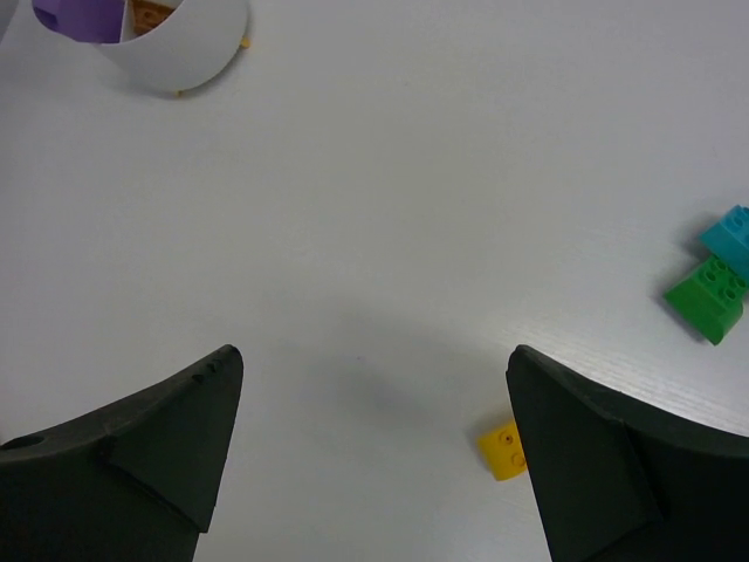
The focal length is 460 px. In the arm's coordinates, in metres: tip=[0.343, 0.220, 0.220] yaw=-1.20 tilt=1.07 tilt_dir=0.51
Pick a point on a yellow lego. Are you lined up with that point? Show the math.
Yellow lego: pixel (500, 447)
Going straight down, the gripper lands at: (449, 370)
Gap right in the image ~ 0.037 m
Gap up in the image ~ -0.054 m
Image right, in the arm's axes = (cos(yaw), sin(yaw)) = (cos(-1.20), sin(-1.20)) = (0.362, -0.932)
Image up, in the arm's axes = (-sin(yaw), cos(yaw)) = (0.932, 0.362)
Move = gap right * image right + gap up * image up = 0.037 * (0.362, -0.932) + (-0.054) * (0.932, 0.362) = (-0.037, -0.054) m
Goal = tip + move = (0.343, 0.220) + (-0.037, -0.054) = (0.306, 0.166) m
Length of the move = sqrt((-0.037)**2 + (-0.054)**2) = 0.065 m
Lined up (within 0.02 m)? 0.065 >= 0.02, so no
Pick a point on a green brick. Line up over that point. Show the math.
Green brick: pixel (706, 299)
Going straight down, the gripper lands at: (449, 370)
Gap right in the image ~ 0.179 m
Gap up in the image ~ 0.043 m
Image right, in the arm's axes = (cos(yaw), sin(yaw)) = (cos(-1.20), sin(-1.20)) = (0.362, -0.932)
Image up, in the arm's axes = (-sin(yaw), cos(yaw)) = (0.932, 0.362)
Move = gap right * image right + gap up * image up = 0.179 * (0.362, -0.932) + 0.043 * (0.932, 0.362) = (0.105, -0.151) m
Goal = tip + move = (0.343, 0.220) + (0.105, -0.151) = (0.448, 0.069) m
Length of the move = sqrt(0.105**2 + (-0.151)**2) = 0.184 m
Lined up before the move (within 0.02 m)? 0.184 >= 0.02, so no
